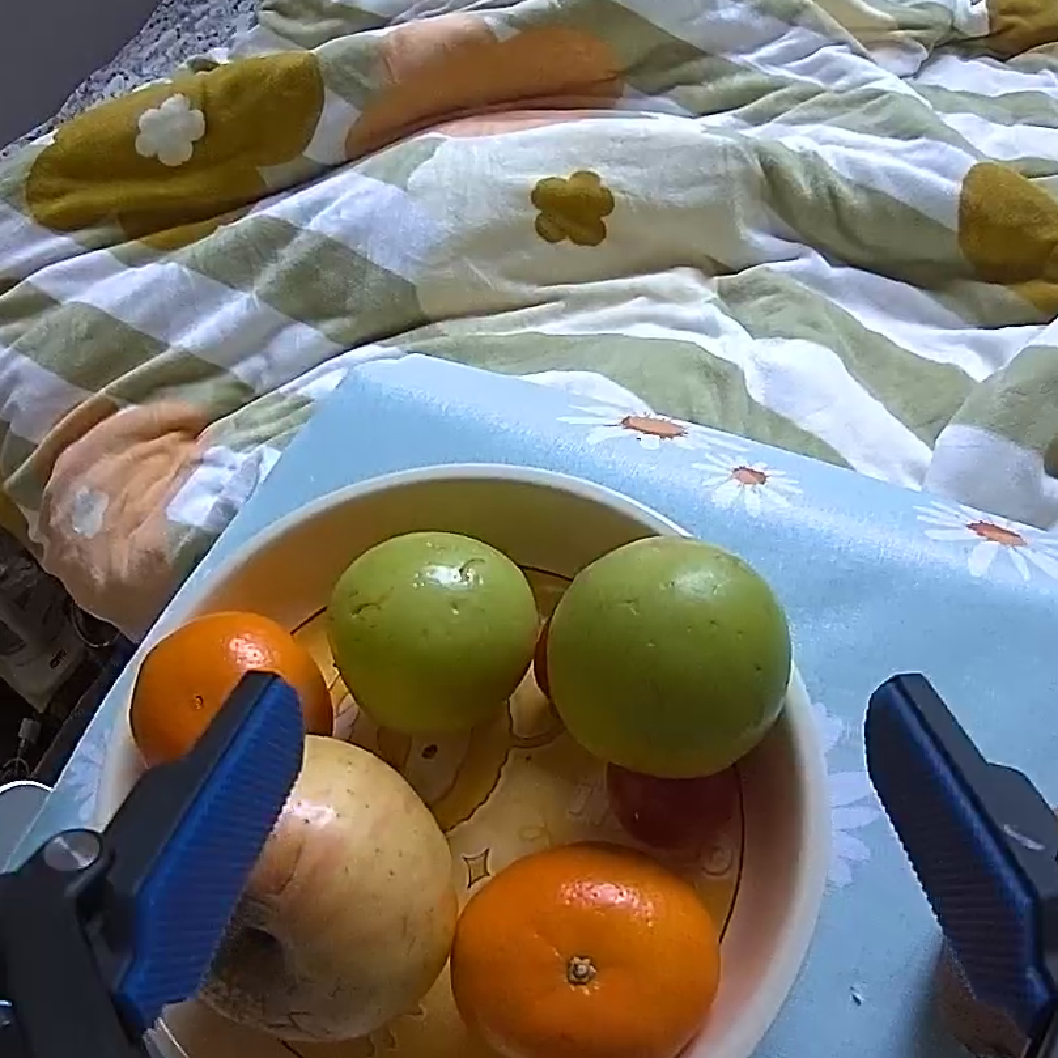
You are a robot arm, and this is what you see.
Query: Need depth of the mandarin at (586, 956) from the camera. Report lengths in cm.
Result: ~13.9 cm.
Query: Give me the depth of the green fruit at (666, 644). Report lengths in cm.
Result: ~15.8 cm.
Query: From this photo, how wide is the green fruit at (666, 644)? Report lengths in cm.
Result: ~5.2 cm.
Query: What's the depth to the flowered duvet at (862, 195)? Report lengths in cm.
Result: ~55.1 cm.
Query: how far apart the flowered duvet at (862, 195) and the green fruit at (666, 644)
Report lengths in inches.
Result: ~19.8 in.
